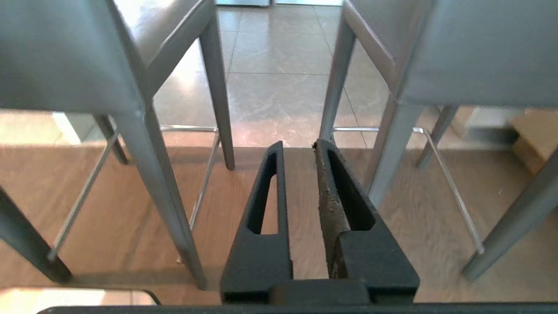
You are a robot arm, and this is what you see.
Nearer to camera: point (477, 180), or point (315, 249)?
Point (315, 249)

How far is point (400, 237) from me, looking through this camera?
About 0.832 meters

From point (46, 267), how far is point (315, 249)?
About 0.653 meters

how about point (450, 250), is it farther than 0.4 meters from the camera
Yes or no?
Yes

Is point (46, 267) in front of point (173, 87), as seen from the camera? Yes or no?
Yes

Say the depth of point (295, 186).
About 0.959 meters

